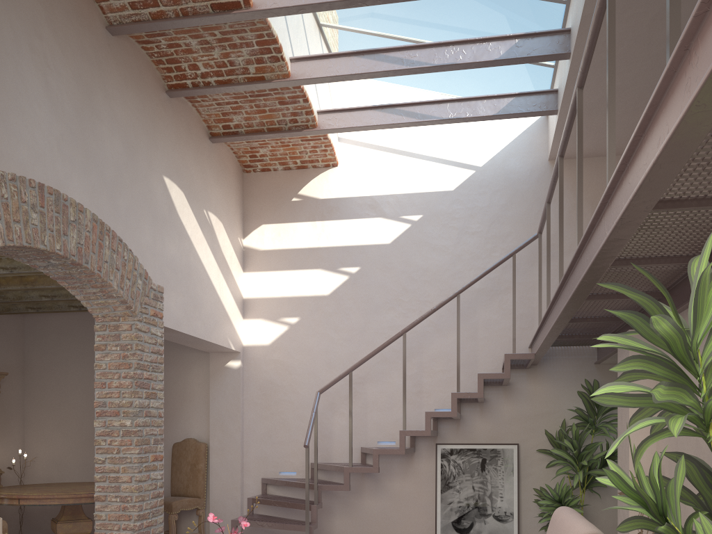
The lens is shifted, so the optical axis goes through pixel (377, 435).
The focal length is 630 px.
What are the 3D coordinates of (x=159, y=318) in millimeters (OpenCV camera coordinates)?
(-1905, -1026, 5513)

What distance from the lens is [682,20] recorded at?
14.9ft

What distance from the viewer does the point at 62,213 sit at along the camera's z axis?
424 centimetres

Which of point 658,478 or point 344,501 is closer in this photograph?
point 658,478

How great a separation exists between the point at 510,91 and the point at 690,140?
5.77 metres

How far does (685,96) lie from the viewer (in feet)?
5.20

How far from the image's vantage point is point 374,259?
7.20 metres

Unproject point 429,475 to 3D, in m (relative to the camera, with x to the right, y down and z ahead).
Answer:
(0.58, 0.45, 7.09)

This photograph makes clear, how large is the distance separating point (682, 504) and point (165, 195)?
16.0 feet

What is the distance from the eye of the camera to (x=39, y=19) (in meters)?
4.04

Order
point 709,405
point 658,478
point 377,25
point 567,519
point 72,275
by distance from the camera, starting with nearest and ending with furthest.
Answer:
point 709,405
point 658,478
point 567,519
point 72,275
point 377,25

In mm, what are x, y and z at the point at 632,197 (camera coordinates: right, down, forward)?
(824, -767, 2035)

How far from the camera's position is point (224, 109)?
20.3 feet

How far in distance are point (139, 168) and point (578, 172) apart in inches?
143

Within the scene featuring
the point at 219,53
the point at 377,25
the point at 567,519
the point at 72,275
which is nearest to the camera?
the point at 567,519

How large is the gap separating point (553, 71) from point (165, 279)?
13.7 feet

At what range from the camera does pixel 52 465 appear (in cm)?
788

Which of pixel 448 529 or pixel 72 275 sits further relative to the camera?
pixel 448 529

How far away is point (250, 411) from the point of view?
7444mm

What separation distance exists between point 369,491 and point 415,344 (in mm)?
1753

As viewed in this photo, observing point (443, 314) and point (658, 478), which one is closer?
point (658, 478)

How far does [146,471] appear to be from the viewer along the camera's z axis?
5296 millimetres

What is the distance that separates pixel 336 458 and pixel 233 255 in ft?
8.49
